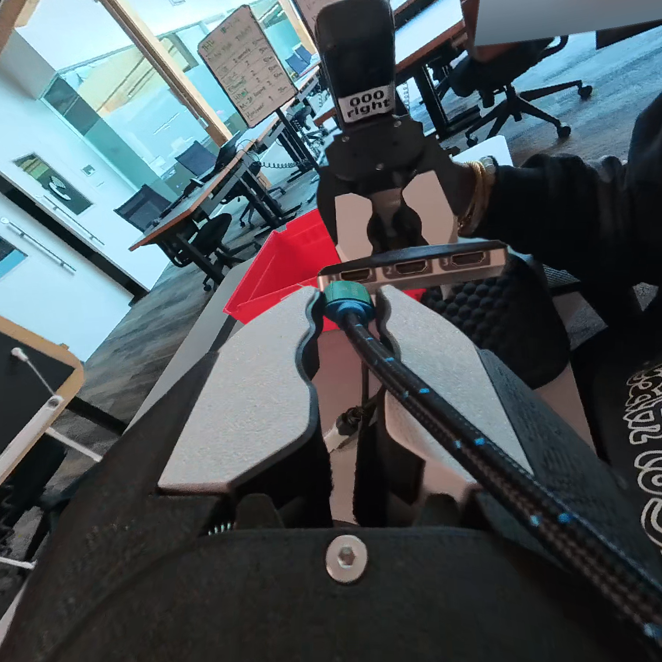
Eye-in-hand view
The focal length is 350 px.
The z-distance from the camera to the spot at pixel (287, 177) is 185.2 inches.
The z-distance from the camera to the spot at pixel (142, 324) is 162.5 inches.
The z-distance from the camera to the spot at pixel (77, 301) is 178.4 inches.
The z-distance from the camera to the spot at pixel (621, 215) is 11.8 inches.
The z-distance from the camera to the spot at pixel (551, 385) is 11.1 inches.
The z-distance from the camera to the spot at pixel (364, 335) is 4.1 inches.
